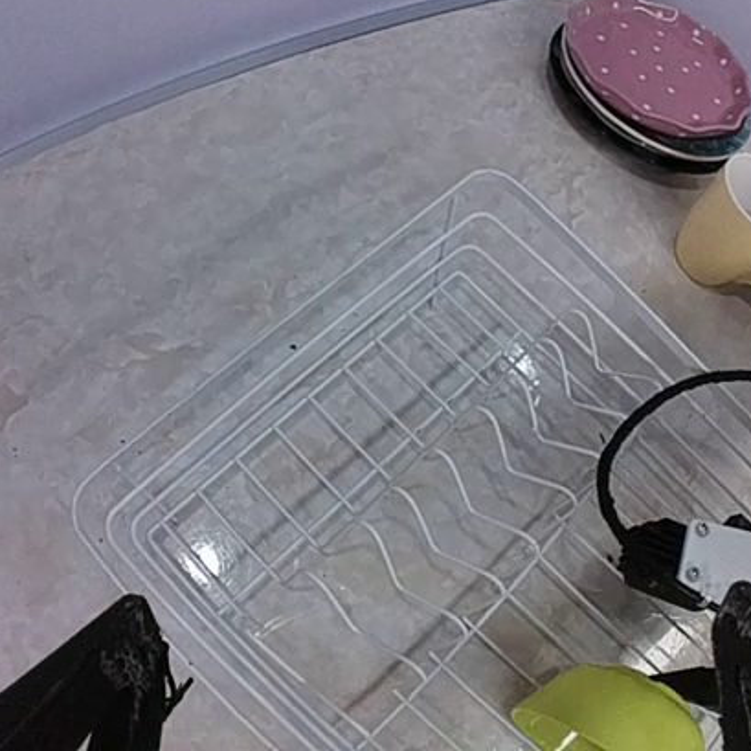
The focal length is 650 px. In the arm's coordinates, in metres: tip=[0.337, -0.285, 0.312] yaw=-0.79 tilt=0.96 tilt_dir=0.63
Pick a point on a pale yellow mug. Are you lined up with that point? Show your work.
Pale yellow mug: pixel (746, 219)
Spot straight below the gripper: (326, 630)
Error right in the picture: about 0.284 m
Error up in the picture: about 0.264 m
Picture right, in the arm's axes = (cos(yaw), sin(yaw)) = (cos(-0.79), sin(-0.79)) = (0.704, -0.710)
Picture up, in the arm's axes = (-sin(yaw), cos(yaw)) = (0.710, 0.704)
Move = error right * picture right + error up * picture up = 0.284 * (0.704, -0.710) + 0.264 * (0.710, 0.704) = (0.387, -0.016) m
Target = tip + move = (0.337, -0.285) + (0.387, -0.016) = (0.724, -0.301) m
Length of the move = sqrt(0.387^2 + (-0.016)^2) = 0.387 m
Lined up (within 0.02 m)? 0.387 >= 0.02, so no
